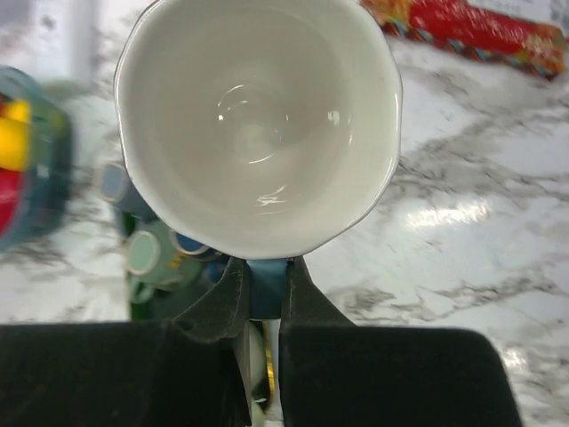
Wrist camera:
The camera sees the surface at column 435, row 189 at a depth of 0.36 m.
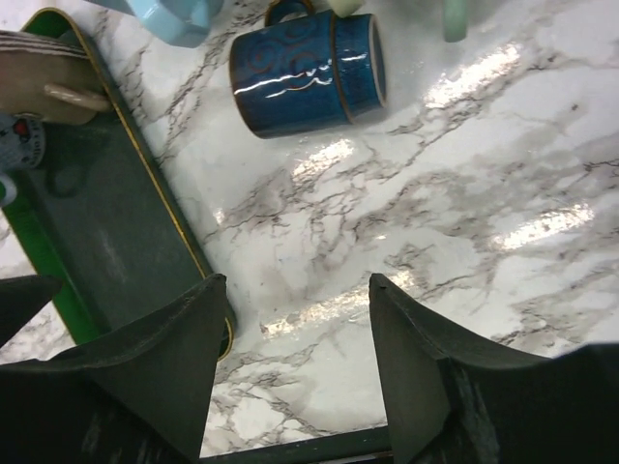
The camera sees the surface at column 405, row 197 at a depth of 0.26 m.
